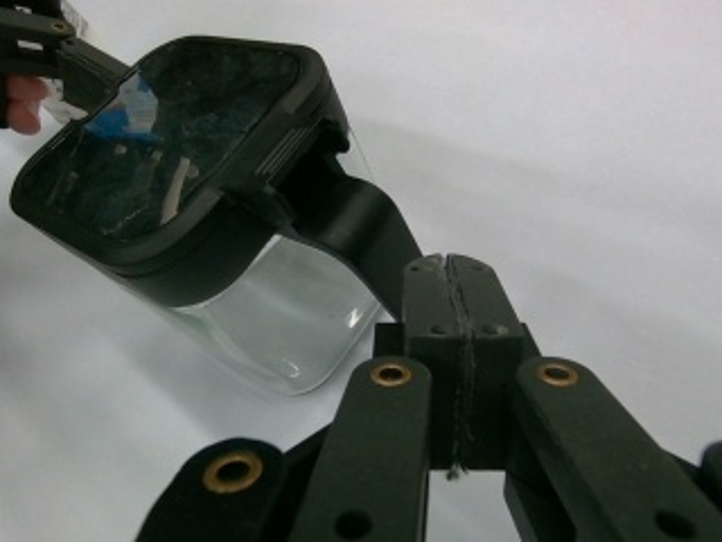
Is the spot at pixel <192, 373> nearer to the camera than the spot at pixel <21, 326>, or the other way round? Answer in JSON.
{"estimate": "spot at pixel <192, 373>"}
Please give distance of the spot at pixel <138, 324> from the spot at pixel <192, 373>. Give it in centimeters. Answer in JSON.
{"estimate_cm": 4.3}
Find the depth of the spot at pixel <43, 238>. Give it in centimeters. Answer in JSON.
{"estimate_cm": 27.9}
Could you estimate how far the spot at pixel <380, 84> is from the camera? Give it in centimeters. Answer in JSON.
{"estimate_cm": 26.1}
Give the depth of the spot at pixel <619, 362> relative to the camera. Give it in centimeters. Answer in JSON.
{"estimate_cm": 14.2}
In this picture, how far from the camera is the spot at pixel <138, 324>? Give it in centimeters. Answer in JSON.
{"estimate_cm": 21.9}
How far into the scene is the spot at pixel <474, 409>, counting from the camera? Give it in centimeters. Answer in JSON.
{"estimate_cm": 7.6}
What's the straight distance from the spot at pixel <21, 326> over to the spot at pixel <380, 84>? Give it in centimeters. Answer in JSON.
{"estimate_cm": 21.1}
